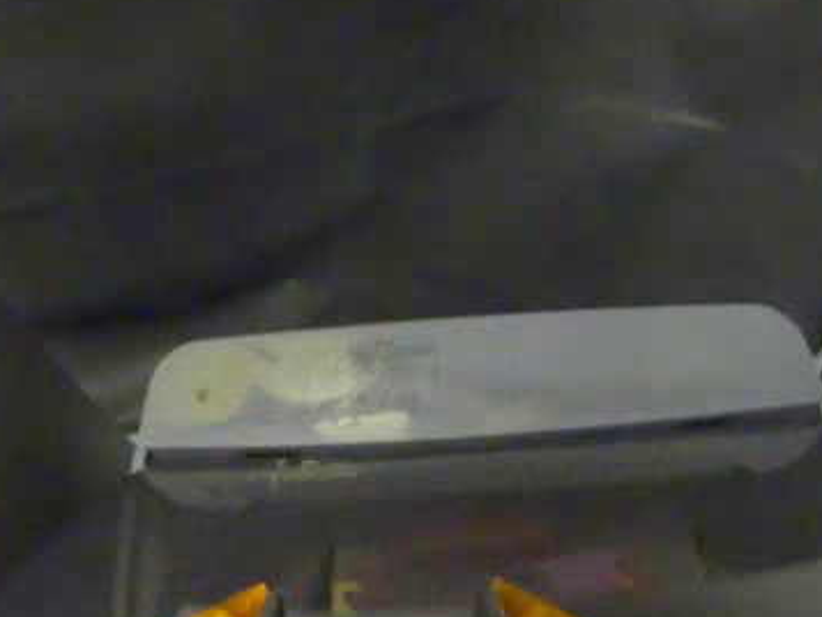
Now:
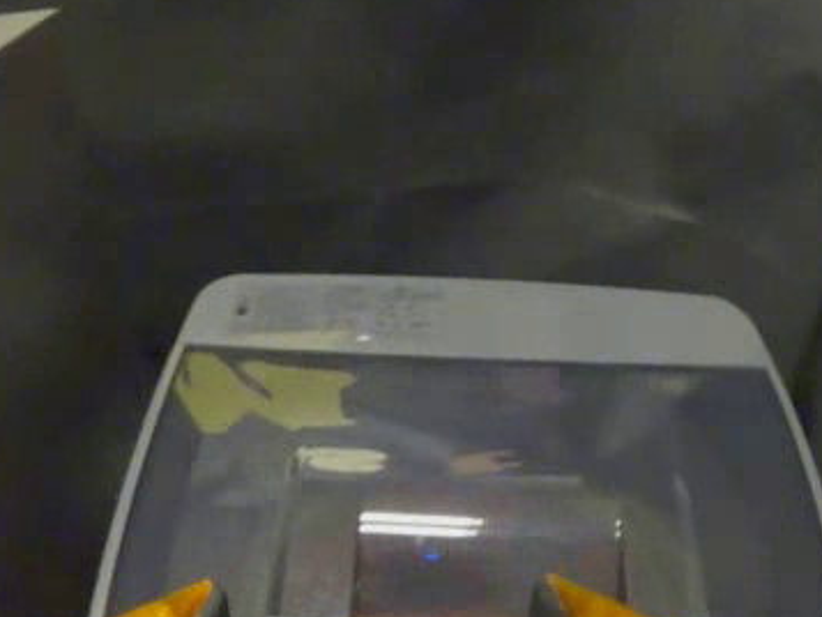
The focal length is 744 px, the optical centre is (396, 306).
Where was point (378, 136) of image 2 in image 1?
[348, 78]
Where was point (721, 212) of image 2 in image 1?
[751, 124]
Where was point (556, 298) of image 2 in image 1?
[578, 335]
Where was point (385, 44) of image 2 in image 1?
out of view
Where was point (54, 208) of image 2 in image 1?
out of view
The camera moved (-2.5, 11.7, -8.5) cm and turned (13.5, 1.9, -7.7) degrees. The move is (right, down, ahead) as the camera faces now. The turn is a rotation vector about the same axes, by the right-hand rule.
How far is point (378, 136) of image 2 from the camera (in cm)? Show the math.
Match in image 1: (348, 78)
Lens distortion: too large to triangulate
Estimated depth ≈ 75.5 cm
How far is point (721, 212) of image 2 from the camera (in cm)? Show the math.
Match in image 1: (751, 124)
Lens distortion: too large to triangulate
Estimated depth ≈ 75.5 cm
